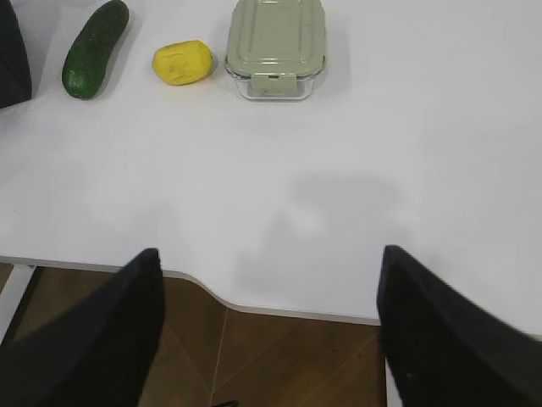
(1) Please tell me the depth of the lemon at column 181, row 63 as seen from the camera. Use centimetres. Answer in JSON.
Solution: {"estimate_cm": 47}
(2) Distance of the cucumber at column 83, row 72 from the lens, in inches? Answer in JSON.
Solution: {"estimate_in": 18}
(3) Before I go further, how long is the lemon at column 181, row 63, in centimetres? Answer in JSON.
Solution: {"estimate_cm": 7}
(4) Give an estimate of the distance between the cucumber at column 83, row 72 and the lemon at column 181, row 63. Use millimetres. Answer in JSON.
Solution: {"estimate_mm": 110}
